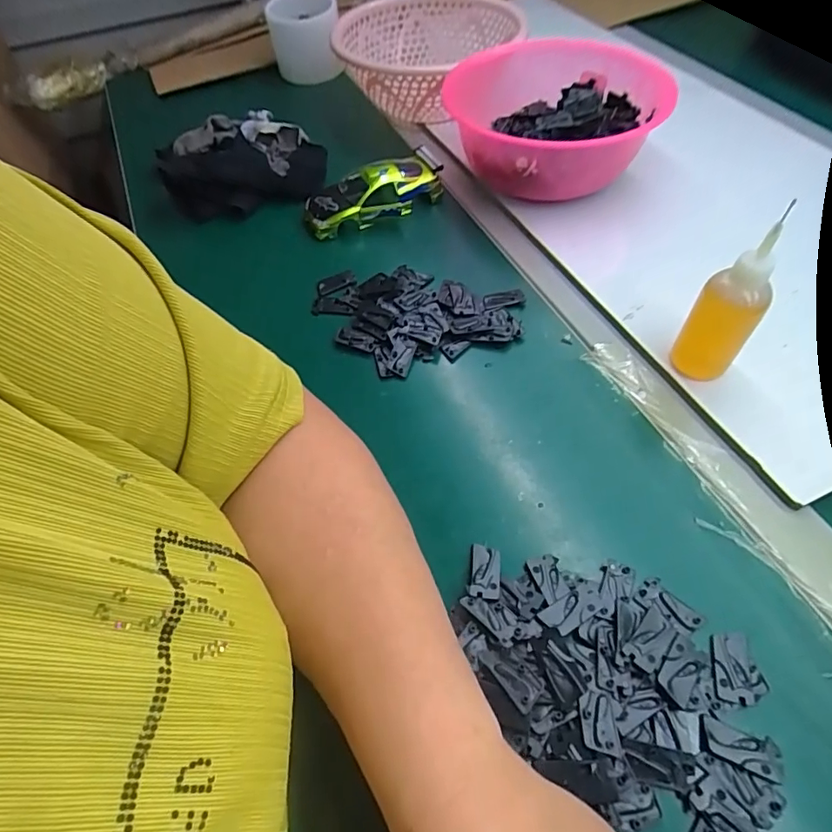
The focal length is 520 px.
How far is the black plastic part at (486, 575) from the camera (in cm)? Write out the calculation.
Endpoints: (487, 547), (482, 598)
True span ≈ 2.9 cm
Span in pixels = sqrt((487 - 482)^2 + (598 - 547)^2) = 51 px
Distance = focal length * true span / span in pixels = 520 * 2.9 / 51 = 29.6 cm
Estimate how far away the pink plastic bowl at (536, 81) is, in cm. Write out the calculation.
Endpoints: (441, 102), (677, 102)
True span ≈ 21.9 cm
Span in pixels = 677 - 441 = 236 px
Distance = focal length * true span / span in pixels = 520 * 21.9 / 236 = 48.3 cm
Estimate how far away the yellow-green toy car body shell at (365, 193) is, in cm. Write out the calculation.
Endpoints: (304, 214), (443, 167)
True span ≈ 14.0 cm
Span in pixels = sqrt((443 - 304)^2 + (214 - 167)^2) = 147 px
Distance = focal length * true span / span in pixels = 520 * 14.0 / 147 = 49.5 cm
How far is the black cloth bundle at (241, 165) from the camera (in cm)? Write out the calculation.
Endpoints: (165, 187), (322, 146)
True span ≈ 17.0 cm
Span in pixels = sqrt((322 - 165)^2 + (187 - 146)^2) = 162 px
Distance = focal length * true span / span in pixels = 520 * 17.0 / 162 = 54.6 cm
